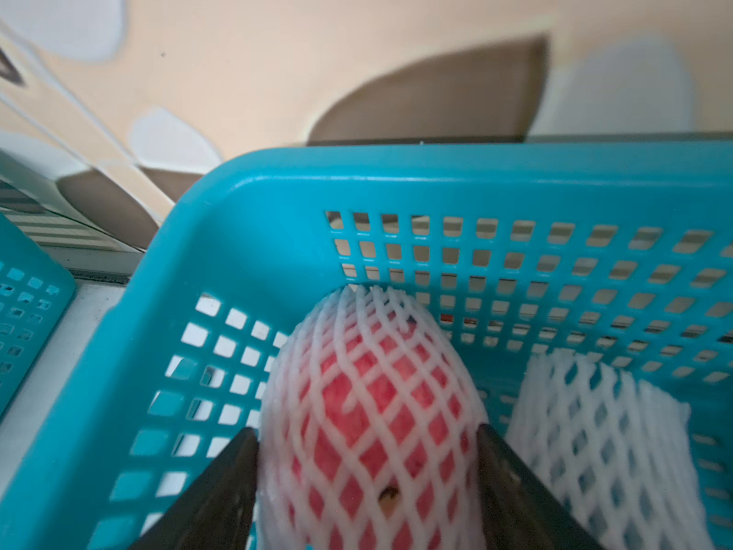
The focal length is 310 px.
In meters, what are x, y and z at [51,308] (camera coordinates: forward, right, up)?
(0.223, -0.234, -0.023)

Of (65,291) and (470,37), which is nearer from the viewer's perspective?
(470,37)

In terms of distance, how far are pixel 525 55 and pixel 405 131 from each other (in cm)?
4.3

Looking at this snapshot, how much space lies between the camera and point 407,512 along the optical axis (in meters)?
0.076

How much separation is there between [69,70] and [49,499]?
0.143 meters

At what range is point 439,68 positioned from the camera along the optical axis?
0.097 meters

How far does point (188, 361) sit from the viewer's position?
0.379 ft

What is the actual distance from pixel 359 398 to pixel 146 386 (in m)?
0.065

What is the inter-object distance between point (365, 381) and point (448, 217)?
0.056 m

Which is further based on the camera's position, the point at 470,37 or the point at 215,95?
the point at 215,95

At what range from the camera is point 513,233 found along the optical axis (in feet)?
0.329

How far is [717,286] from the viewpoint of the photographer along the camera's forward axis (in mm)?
97

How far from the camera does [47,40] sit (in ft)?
0.363

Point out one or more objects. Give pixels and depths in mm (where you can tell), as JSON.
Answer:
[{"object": "teal basket", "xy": [388, 180], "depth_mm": 92}, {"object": "netted apple", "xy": [370, 381], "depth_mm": 91}, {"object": "foam net", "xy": [382, 310]}]

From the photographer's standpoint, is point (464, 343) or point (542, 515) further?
point (464, 343)

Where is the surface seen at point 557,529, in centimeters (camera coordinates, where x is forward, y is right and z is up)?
(6.2, 3.7, -4.6)

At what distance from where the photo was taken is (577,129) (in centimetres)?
10.6

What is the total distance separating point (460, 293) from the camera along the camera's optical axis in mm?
124
